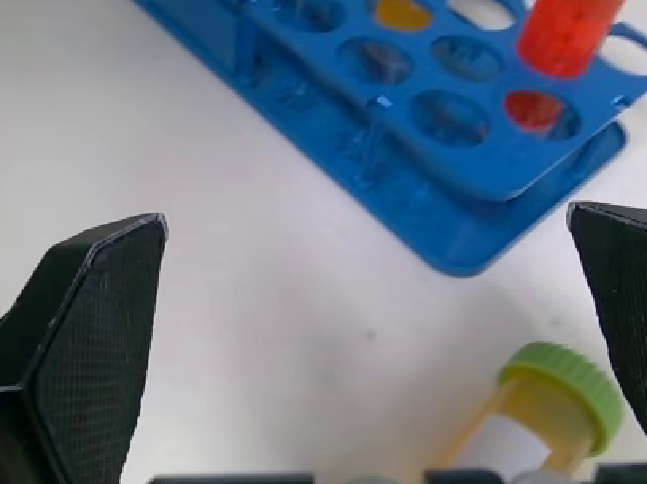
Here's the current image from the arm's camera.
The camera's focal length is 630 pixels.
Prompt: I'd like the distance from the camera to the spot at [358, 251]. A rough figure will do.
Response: Estimated at 24 centimeters.

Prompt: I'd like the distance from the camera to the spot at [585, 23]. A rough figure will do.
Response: Estimated at 22 centimeters.

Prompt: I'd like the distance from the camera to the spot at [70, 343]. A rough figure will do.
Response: Estimated at 7 centimeters.

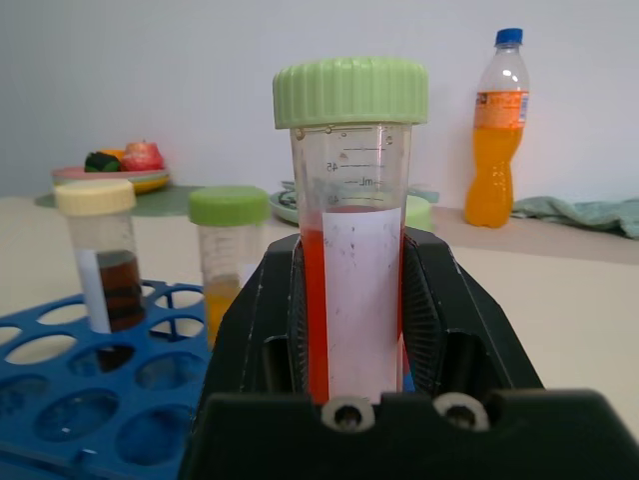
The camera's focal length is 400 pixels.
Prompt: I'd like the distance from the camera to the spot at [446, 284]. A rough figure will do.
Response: Estimated at 7 centimeters.

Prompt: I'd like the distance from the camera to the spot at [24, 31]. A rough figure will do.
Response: Estimated at 83 centimeters.

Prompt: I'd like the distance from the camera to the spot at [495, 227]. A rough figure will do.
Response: Estimated at 56 centimeters.

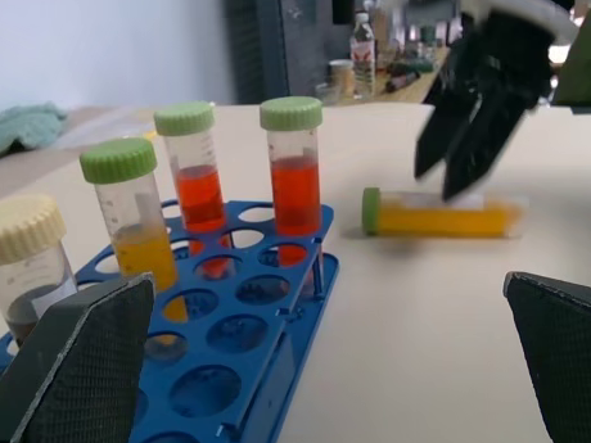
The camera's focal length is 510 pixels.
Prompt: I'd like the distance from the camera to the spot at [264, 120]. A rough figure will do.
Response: Estimated at 28 centimeters.

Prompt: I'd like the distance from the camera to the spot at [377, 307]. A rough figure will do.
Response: Estimated at 30 centimeters.

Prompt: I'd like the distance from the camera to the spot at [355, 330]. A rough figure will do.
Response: Estimated at 29 centimeters.

